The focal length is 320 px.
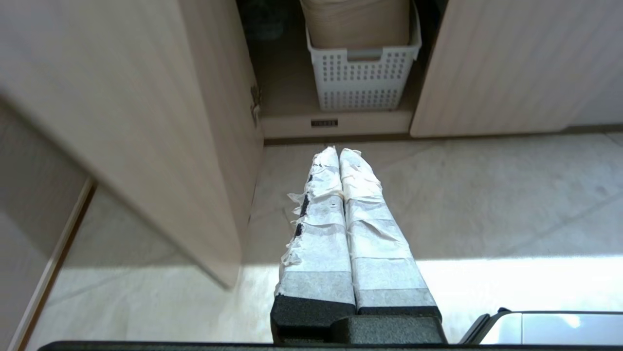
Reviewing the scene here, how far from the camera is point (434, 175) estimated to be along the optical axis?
33.54 inches

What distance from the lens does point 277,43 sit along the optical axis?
1085mm

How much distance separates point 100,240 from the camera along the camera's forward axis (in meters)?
0.802

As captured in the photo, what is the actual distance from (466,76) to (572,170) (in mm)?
430

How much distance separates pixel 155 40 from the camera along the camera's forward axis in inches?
15.08

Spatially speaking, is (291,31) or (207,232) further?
(291,31)

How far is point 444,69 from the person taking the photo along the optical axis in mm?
673

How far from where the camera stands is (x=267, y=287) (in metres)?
0.721

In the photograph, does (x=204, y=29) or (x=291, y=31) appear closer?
(x=204, y=29)

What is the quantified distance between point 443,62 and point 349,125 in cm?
28.3

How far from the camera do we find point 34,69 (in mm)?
248

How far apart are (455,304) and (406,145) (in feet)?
1.432

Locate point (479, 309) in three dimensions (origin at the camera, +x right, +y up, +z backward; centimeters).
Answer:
(35.5, -27.6, -66.6)

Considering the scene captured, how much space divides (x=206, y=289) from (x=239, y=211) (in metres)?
0.201

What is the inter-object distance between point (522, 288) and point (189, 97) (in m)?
0.764

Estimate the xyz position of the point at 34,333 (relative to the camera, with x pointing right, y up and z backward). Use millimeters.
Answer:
(-606, -336, -689)

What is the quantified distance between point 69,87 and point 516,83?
808 millimetres

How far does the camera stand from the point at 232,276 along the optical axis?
67.0 centimetres

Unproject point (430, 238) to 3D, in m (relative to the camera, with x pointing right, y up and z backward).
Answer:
(0.284, -0.140, -0.758)

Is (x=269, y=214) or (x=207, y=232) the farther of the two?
(x=269, y=214)

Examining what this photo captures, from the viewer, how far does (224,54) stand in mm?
589

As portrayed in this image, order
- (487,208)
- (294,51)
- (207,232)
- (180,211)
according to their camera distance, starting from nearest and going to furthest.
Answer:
(180,211)
(207,232)
(487,208)
(294,51)

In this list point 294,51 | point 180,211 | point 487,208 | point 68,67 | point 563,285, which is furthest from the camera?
point 294,51
